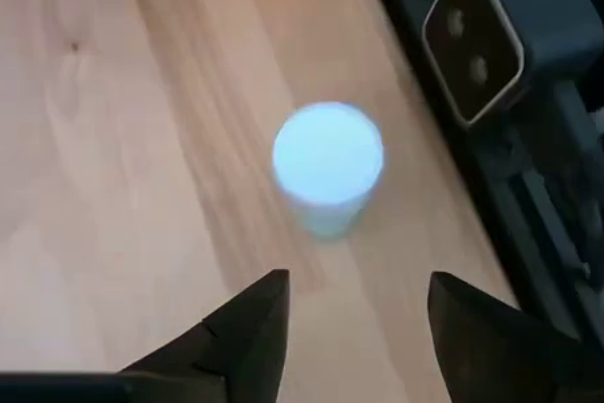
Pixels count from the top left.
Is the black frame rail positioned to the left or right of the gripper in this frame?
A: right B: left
A: right

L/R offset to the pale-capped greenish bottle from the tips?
8 mm left

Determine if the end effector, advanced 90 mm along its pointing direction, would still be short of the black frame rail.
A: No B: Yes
A: No

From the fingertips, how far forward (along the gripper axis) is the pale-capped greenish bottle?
5 mm

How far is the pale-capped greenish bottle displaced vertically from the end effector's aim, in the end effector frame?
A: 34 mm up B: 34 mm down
A: 34 mm up

